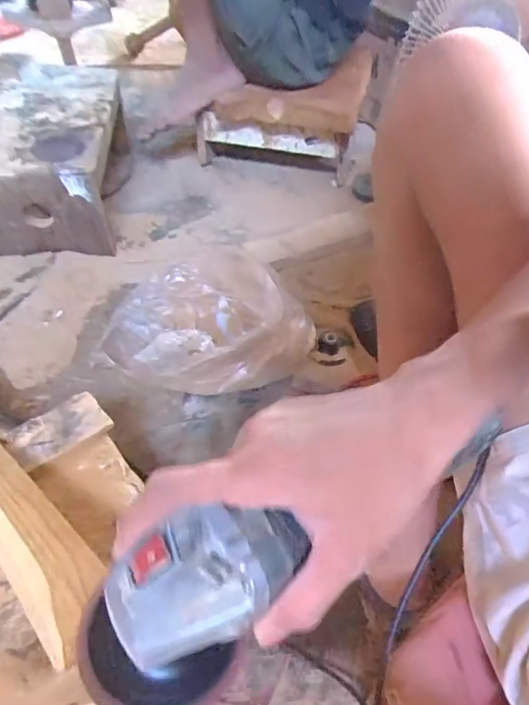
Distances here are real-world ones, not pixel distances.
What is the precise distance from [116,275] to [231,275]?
0.237 m

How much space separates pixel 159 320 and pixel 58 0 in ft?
2.757

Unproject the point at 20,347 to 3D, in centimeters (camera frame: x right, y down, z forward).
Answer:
(-39.8, -0.7, 81.6)

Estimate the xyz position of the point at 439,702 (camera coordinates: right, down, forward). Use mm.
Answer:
(135, 269, 363)

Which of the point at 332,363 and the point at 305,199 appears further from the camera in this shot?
the point at 305,199

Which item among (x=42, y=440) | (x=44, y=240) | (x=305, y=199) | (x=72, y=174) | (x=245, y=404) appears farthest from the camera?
(x=305, y=199)

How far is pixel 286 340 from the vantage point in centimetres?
79.8

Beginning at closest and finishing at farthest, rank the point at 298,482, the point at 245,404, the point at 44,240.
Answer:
the point at 298,482
the point at 245,404
the point at 44,240

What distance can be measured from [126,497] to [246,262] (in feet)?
1.600

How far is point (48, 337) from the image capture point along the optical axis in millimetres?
840

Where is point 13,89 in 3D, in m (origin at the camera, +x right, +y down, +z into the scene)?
(-0.478, -0.497, 0.992)

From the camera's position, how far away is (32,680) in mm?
388

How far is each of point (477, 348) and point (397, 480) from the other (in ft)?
0.287

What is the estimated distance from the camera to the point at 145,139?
3.585 ft

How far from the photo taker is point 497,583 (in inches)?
14.73

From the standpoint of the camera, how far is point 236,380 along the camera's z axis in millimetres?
757

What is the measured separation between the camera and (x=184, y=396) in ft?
2.483

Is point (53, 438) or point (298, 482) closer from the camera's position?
point (298, 482)

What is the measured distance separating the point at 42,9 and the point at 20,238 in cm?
67.0

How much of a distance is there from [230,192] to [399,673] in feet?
3.103

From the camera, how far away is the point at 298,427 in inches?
9.88

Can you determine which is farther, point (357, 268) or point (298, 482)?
point (357, 268)

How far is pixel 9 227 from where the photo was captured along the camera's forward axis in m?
0.914
